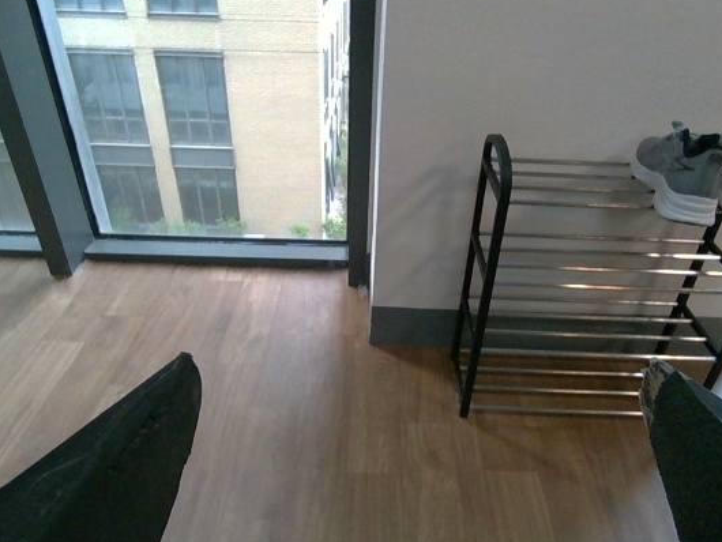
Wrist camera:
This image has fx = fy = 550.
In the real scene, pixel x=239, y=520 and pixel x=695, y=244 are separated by 0.92 m, point to point.
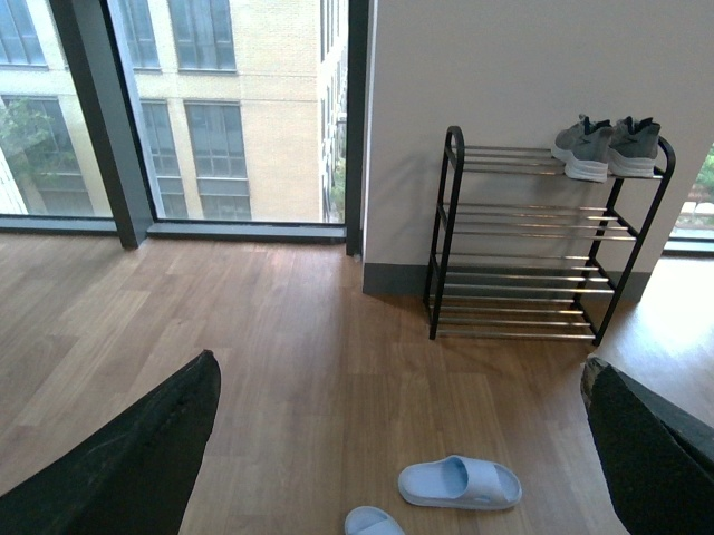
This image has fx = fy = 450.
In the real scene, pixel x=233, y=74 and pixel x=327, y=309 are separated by 0.82 m, point to point.
